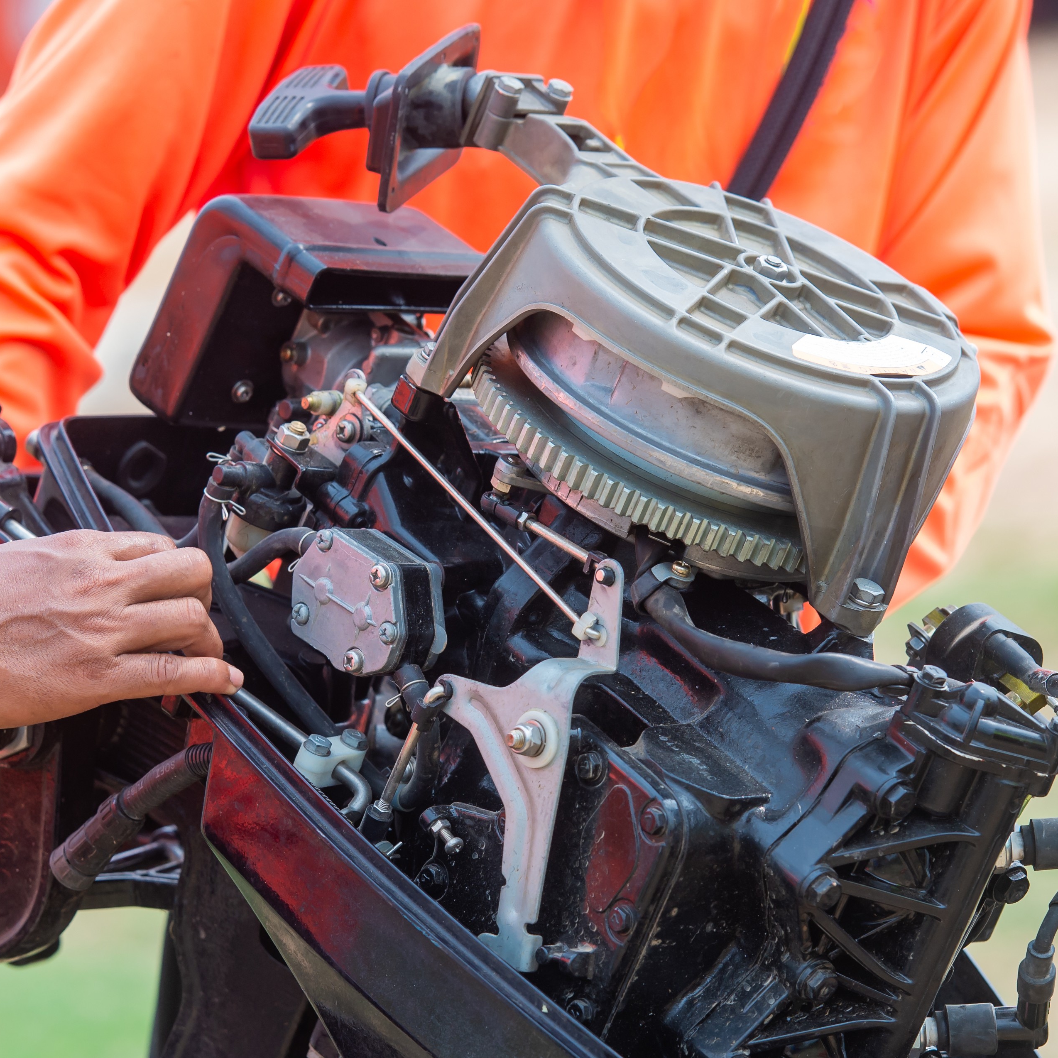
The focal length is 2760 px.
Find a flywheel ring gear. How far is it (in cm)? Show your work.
Pixel: (619, 493)
Opposite edges: (476, 403), (795, 571)
Apparent span = sqrt((795 - 476)^2 + (571 - 403)^2) = 361 px
Actual span ≈ 12.7 cm
Depth = focal length * actual span / apparent span = 2760 * 12.7 / 361 = 97.1 cm
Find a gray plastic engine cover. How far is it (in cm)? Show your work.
Pixel: (718, 379)
Opposite edges: (480, 268), (943, 481)
Apparent span = sqrt((943 - 480)^2 + (481 - 268)^2) = 510 px
Actual span ≈ 17.9 cm
Depth = focal length * actual span / apparent span = 2760 * 17.9 / 510 = 96.9 cm
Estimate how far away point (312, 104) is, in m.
1.141
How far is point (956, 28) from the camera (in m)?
1.383
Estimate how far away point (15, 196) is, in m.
1.337
